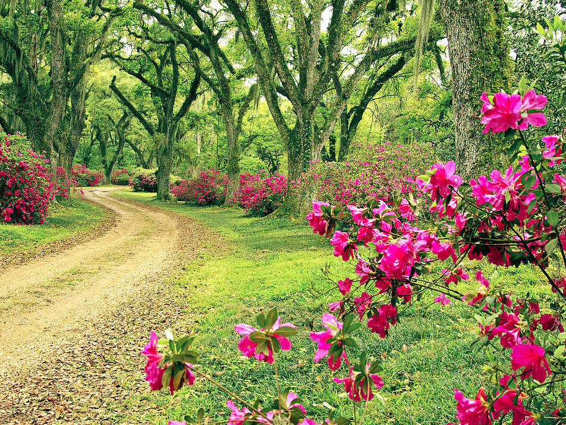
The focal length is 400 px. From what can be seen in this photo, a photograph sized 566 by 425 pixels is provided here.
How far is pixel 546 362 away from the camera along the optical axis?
115 centimetres

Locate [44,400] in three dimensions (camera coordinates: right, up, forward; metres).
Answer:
(-2.01, -1.58, 3.29)

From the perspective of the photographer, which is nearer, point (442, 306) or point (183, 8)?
point (442, 306)

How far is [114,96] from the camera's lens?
1389 inches

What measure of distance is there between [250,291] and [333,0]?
1093 centimetres

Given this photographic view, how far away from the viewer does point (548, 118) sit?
20.8 ft

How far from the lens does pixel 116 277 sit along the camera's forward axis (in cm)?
719

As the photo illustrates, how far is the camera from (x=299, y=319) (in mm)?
4539

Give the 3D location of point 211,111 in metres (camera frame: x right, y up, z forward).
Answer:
(-4.91, 6.94, 27.09)

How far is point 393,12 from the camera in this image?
1406 centimetres

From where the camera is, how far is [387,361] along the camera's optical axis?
3.33m

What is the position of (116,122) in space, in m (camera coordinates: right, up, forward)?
(-17.12, 9.27, 40.45)

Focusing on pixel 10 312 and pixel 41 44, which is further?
pixel 41 44

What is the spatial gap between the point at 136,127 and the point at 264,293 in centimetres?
3937

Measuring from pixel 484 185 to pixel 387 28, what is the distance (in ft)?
45.0

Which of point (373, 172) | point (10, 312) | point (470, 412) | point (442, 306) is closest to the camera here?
point (470, 412)

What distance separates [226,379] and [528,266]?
391 centimetres

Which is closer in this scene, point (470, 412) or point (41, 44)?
point (470, 412)

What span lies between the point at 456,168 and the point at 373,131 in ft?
78.4

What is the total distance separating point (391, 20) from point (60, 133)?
43.5 ft

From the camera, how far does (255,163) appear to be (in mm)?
31165

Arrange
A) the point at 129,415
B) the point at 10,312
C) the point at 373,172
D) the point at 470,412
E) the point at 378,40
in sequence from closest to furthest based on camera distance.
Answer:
the point at 470,412
the point at 129,415
the point at 10,312
the point at 373,172
the point at 378,40

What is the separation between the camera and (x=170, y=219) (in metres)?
16.1
